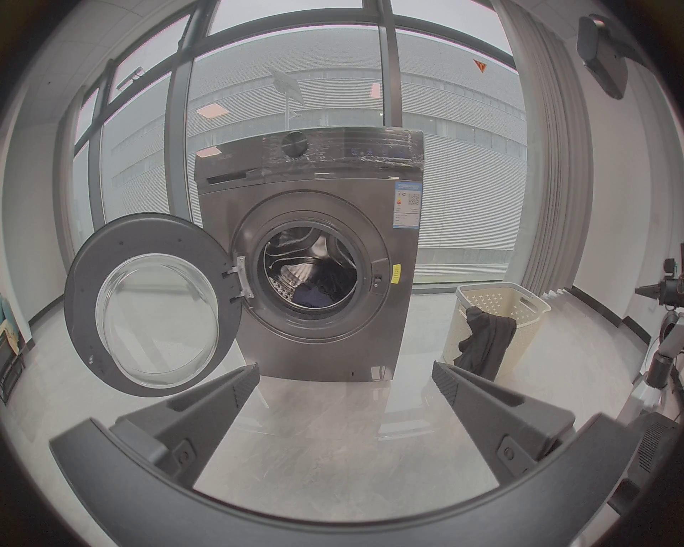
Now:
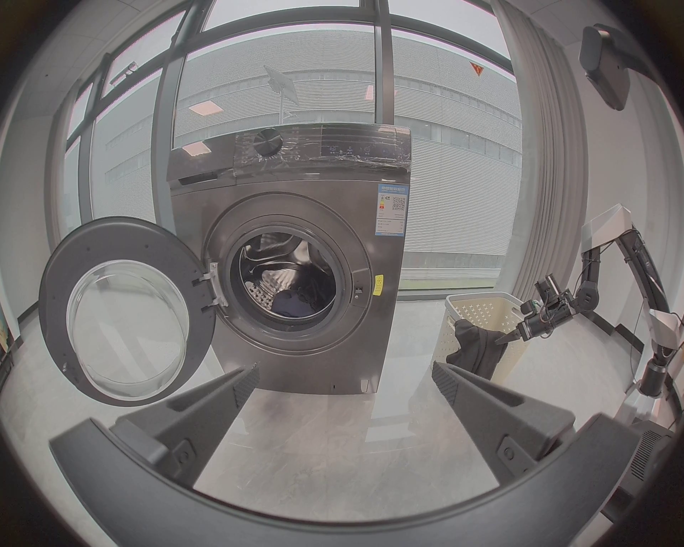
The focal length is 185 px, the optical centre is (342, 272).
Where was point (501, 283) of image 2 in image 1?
[509, 276]
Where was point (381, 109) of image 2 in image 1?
[389, 107]
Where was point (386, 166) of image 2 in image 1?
[402, 165]
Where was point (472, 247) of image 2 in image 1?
[481, 240]
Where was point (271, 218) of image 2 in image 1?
[298, 214]
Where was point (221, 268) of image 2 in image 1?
[248, 262]
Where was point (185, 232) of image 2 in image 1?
[212, 228]
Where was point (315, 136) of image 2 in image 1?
[337, 139]
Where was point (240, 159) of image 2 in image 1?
[268, 159]
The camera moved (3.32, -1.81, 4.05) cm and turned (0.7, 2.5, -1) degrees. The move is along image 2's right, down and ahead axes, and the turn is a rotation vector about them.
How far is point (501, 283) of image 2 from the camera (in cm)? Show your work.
Same point in image 1: (509, 276)
Lens distortion: too large to triangulate
Depth by eye ≈ 114.0 cm
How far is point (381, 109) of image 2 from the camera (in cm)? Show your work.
Same point in image 1: (389, 107)
Lens distortion: too large to triangulate
Depth by eye ≈ 78.7 cm
